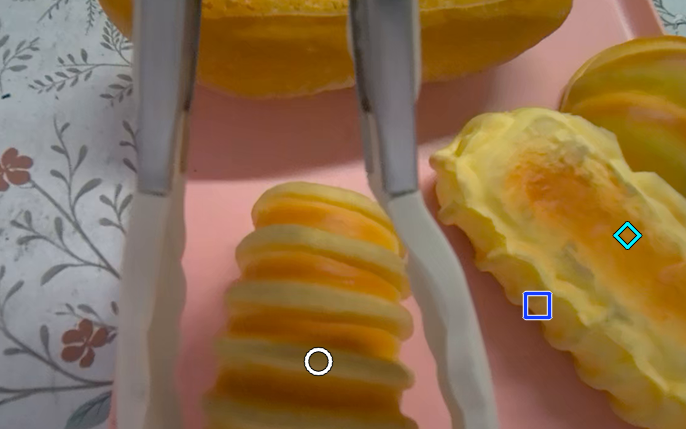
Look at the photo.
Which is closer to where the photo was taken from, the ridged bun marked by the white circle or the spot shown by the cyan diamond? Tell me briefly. Closer: the ridged bun marked by the white circle
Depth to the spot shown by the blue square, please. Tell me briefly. Maybe 15.7 cm.
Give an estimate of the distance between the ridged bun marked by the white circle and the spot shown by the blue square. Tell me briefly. Roughly 8.3 cm in a straight line.
